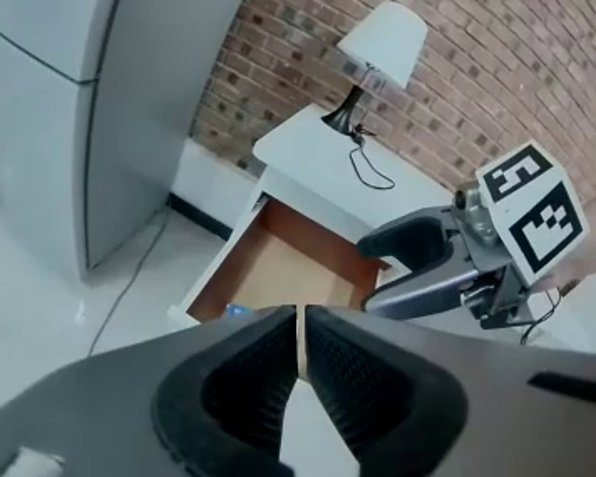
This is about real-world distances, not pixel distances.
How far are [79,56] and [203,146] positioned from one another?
736 millimetres

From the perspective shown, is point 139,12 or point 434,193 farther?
point 434,193

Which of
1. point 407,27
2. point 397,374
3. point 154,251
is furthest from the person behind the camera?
point 154,251

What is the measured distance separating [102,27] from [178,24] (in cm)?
23.6

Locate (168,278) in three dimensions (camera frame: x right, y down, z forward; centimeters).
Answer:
(-50.3, 17.2, 94.7)

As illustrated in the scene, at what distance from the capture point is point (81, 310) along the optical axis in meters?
0.687

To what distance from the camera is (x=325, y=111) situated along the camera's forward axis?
0.797 meters

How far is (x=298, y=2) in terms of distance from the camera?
0.614 metres

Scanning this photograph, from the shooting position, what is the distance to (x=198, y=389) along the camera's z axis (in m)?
0.052

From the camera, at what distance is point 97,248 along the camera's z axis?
2.385ft

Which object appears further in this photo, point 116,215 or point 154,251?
point 154,251

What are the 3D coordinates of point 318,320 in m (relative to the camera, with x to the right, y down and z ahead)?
(0.009, 0.034, 0.106)

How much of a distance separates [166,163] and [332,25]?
79.9 centimetres

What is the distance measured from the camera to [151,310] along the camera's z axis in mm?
834

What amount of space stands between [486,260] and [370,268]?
0.413m

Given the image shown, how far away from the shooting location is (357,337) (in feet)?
0.284

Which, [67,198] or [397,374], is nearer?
[397,374]

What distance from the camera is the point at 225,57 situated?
0.762m

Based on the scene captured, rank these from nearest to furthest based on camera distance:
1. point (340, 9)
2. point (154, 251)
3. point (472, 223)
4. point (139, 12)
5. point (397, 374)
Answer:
point (397, 374) < point (472, 223) < point (139, 12) < point (340, 9) < point (154, 251)

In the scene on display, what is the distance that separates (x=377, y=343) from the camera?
7.8cm

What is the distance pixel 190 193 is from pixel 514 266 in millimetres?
1161

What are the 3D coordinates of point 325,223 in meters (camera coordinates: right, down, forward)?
(0.050, -0.026, 0.454)

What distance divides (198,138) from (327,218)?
0.814 meters
